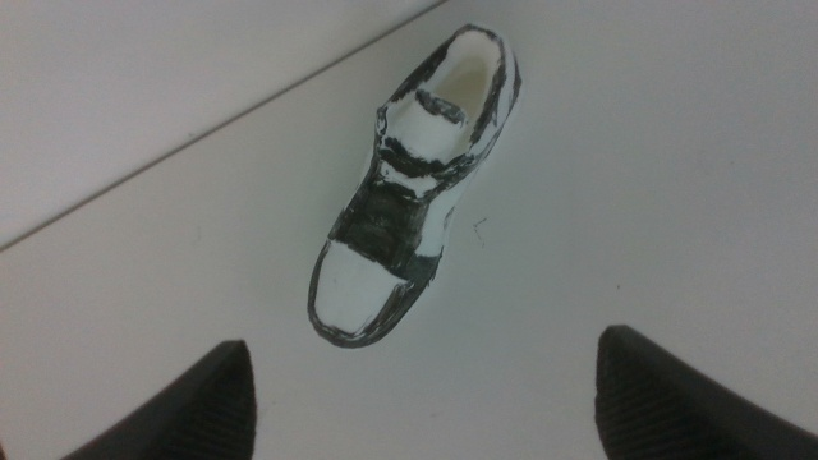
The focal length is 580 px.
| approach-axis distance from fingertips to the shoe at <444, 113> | 14.9 cm |
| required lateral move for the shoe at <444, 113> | Right |
